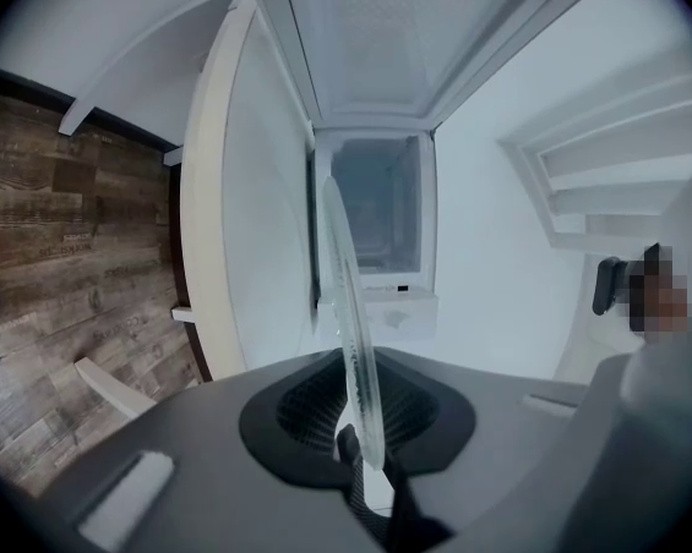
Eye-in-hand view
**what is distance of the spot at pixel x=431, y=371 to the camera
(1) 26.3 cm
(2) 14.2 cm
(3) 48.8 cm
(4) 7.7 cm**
4

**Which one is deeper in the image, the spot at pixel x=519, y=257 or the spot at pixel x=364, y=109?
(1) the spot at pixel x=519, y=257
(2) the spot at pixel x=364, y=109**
1

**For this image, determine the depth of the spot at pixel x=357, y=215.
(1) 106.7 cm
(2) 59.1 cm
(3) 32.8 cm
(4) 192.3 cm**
2

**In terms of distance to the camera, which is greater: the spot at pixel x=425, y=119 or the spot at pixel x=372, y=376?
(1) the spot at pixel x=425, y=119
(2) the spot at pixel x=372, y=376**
1

